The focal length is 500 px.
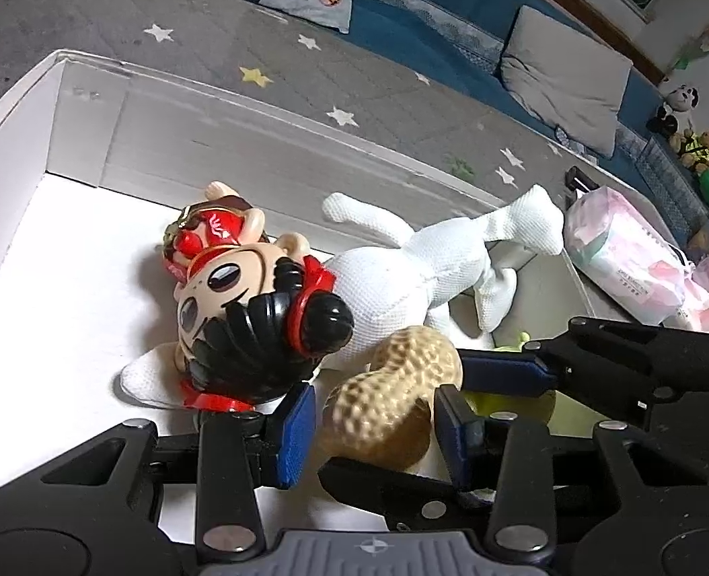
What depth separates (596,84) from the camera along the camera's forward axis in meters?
1.694

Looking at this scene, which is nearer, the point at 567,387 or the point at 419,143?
the point at 567,387

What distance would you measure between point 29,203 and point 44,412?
99 millimetres

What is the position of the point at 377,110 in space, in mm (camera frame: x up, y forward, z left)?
(148, 399, -19)

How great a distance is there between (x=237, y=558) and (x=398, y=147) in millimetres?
354

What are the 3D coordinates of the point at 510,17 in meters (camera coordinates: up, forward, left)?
(1.039, 1.652, -0.592)

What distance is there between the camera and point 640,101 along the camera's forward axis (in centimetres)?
195.0

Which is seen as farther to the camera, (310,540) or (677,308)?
(677,308)

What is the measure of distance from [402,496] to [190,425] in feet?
0.277

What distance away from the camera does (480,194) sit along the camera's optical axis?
25.6 centimetres

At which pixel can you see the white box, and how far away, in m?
(3,118), 0.130 m

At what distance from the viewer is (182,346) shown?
163mm

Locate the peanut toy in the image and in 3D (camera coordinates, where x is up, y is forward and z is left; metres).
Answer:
(393, 393), at (-0.033, 0.153, -0.012)

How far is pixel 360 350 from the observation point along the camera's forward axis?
19.7 centimetres

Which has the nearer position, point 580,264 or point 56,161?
point 56,161

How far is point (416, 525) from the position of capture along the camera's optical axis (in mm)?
128

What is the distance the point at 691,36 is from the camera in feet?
6.451

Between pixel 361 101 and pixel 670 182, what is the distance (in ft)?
6.642

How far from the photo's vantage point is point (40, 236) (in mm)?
186
